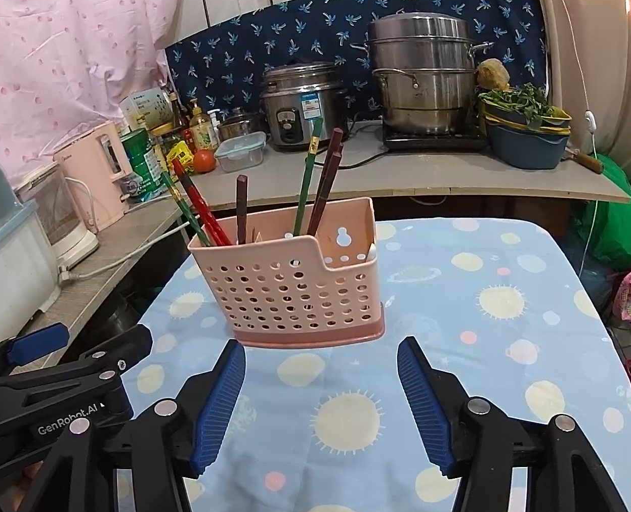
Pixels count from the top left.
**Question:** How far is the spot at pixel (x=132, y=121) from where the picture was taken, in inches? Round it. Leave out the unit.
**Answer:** 37

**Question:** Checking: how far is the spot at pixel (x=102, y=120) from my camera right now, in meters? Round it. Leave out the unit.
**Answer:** 0.79

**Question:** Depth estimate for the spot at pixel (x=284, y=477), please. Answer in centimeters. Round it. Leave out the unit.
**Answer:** 23

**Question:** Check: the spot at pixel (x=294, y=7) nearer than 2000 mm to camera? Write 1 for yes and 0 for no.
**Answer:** 1

